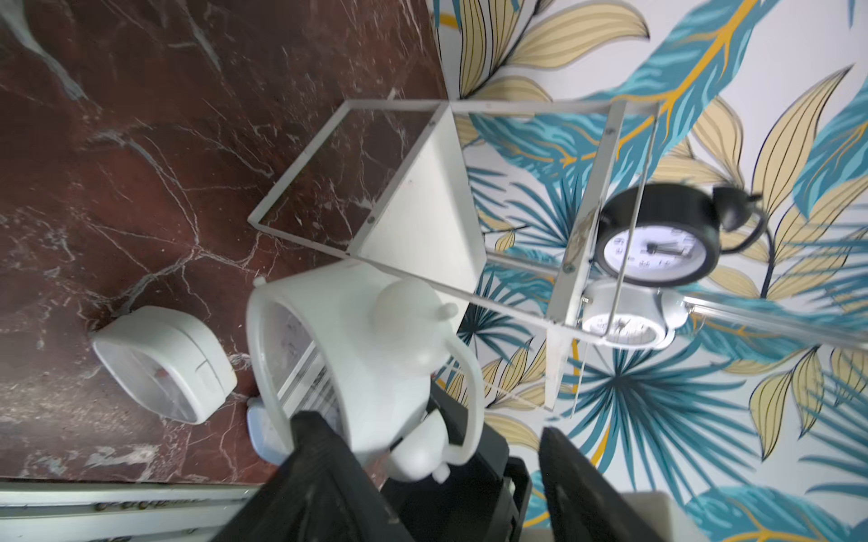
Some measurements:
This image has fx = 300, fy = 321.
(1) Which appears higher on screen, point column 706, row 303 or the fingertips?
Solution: Point column 706, row 303.
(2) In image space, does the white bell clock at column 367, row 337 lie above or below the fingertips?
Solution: Above.
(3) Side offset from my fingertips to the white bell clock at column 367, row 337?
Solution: 1.0 inches to the left.
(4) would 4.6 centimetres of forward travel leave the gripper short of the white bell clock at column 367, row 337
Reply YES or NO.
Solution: NO.
